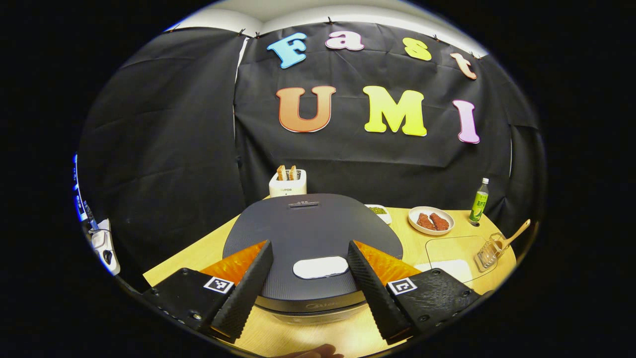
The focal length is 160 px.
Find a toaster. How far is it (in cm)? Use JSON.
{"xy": [287, 183], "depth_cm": 52.3}
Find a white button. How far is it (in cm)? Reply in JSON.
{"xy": [320, 266], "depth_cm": 12.9}
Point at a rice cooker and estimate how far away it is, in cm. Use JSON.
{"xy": [318, 225], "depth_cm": 20.2}
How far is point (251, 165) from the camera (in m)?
0.889
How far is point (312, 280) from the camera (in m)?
0.113
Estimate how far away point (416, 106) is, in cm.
62.0
